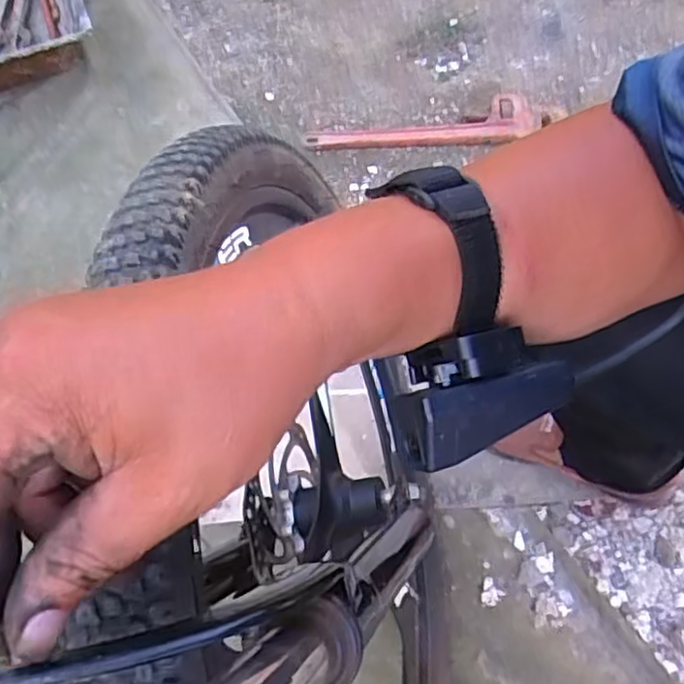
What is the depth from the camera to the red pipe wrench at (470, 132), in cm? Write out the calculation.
Edge pixels: (307, 145), (566, 113)
Physical size across the view ≈ 39.4 cm
Apparent size = √((566 − 307)² + (145 − 113)²) = 261 px
Focal length ≈ 690 px
Distance = focal length × physical size / apparent size = 690 × 39.4 / 261 = 104.2 cm
